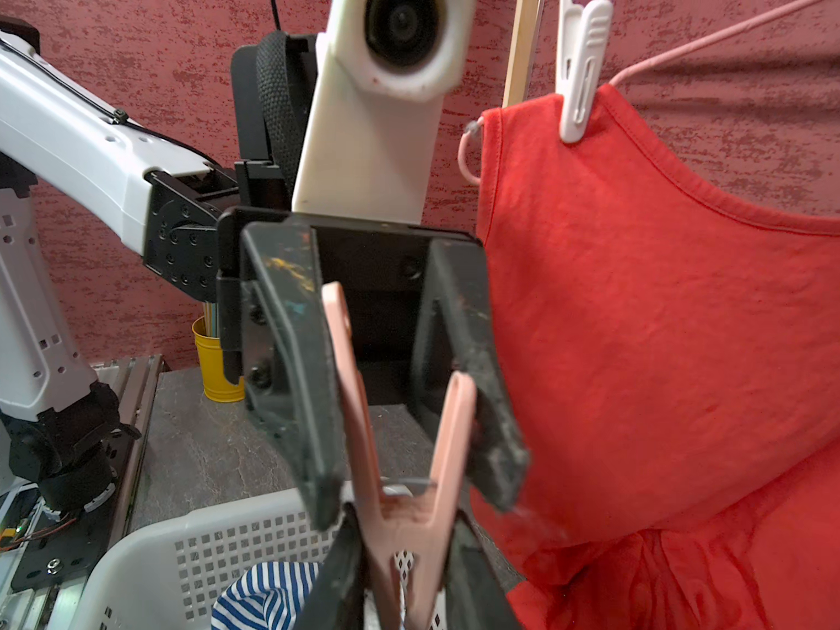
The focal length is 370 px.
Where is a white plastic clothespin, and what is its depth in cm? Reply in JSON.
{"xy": [585, 23], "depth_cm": 16.9}
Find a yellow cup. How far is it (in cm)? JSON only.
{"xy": [214, 387], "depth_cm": 61.2}
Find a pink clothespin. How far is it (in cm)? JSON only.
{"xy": [401, 522], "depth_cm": 8.1}
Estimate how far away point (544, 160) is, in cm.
20.4
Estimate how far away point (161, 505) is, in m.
0.454
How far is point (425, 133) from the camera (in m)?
0.136
